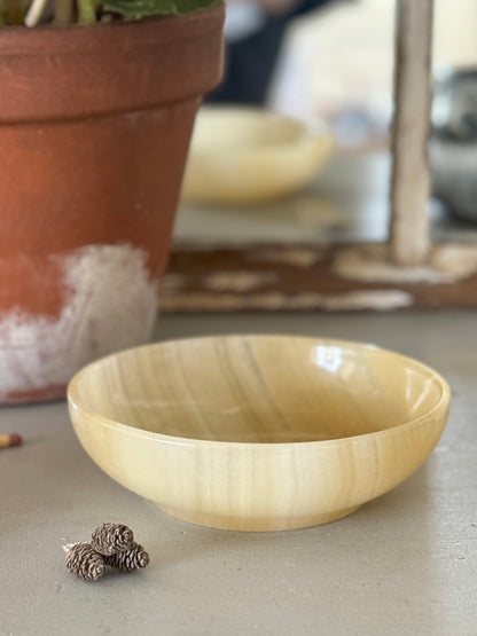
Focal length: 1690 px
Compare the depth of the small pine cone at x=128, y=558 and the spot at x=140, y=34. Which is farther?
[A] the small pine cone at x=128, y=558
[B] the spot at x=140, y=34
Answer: [B]
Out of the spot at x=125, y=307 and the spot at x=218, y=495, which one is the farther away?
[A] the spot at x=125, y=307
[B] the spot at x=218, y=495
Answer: [A]
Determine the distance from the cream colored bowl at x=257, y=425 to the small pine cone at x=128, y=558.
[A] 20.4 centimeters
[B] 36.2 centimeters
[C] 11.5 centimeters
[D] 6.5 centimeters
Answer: [C]
